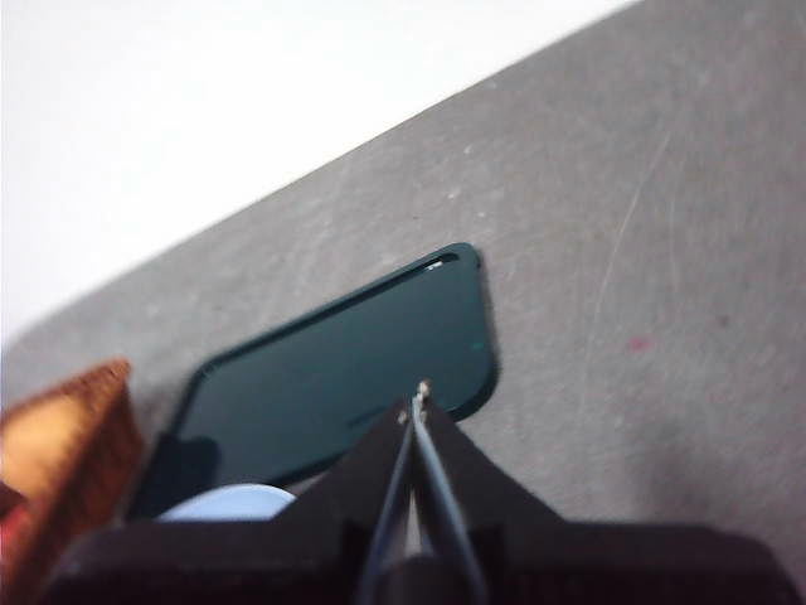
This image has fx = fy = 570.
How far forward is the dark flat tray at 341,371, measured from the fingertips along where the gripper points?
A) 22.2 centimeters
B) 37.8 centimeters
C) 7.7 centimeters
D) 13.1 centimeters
A)
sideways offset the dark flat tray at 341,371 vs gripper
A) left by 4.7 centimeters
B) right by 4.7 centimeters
A)
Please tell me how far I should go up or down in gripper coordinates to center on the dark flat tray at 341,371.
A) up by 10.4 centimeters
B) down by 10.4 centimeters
B)
